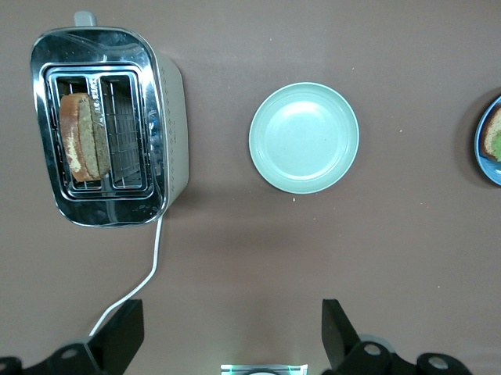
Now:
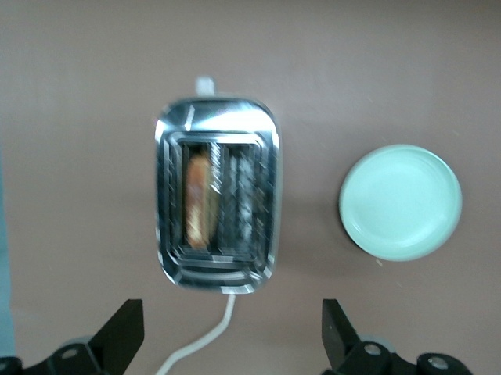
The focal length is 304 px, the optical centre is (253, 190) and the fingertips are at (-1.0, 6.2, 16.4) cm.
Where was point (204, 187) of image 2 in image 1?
[80, 119]
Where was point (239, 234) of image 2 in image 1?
[132, 168]
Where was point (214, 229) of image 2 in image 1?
[104, 163]
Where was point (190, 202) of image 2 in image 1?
[65, 134]
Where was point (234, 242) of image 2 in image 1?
[127, 175]
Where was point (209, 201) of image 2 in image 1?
[93, 136]
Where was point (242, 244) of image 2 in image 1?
[133, 177]
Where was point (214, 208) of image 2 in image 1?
[101, 143]
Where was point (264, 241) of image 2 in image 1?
[152, 170]
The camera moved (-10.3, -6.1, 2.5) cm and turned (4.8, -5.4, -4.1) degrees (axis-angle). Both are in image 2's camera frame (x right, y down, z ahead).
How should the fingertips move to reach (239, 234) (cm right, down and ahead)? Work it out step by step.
Match in image 1: (132, 168)
Lens distortion: small
Corrected for the turn = (132, 168) rotated by (-4.8, 5.4, 4.1) degrees = (165, 187)
Parallax in x = 165 - 239 = -74 px
Pixels from centre = 165 - 253 = -88 px
Depth = (focal length * move right - pixels from centre * move ahead) / parallax = (304 * (-10.3) - (-88) * 2.5) / (-74) = (-3131.2 - (-220)) / (-74) = -2911.2 / (-74) = 39.3 cm
Right of the camera = (x - centre x) * depth / focal length = (239 - 253) * 39.3 / 304 = -1.8 cm
Down from the camera = (y - centre y) * depth / focal length = (234 - 190) * 39.3 / 304 = 5.7 cm
Offset = (right, down, depth) - fingertips = (-1.8, 5.7, 39.3) - (-1.0, 6.2, 16.4) = (-0.8, -0.5, 22.9) cm
Between the fingers? no
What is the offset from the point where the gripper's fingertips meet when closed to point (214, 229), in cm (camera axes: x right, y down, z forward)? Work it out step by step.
Match in image 1: (104, 163)
Lens distortion: small
Corrected for the turn = (104, 163) rotated by (-4.8, 5.4, 4.1) degrees = (140, 180)
Parallax in x = 140 - 214 = -74 px
Pixels from centre = 140 - 253 = -113 px
Depth = (focal length * move right - pixels from centre * move ahead) / parallax = (304 * (-10.3) - (-113) * 2.5) / (-74) = (-3131.2 - (-282.5)) / (-74) = -2848.7 / (-74) = 38.5 cm
Right of the camera = (x - centre x) * depth / focal length = (214 - 253) * 38.5 / 304 = -4.9 cm
Down from the camera = (y - centre y) * depth / focal length = (229 - 190) * 38.5 / 304 = 4.9 cm
Offset = (right, down, depth) - fingertips = (-4.9, 4.9, 38.5) - (-1.0, 6.2, 16.4) = (-3.9, -1.3, 22.1) cm
Between the fingers? no
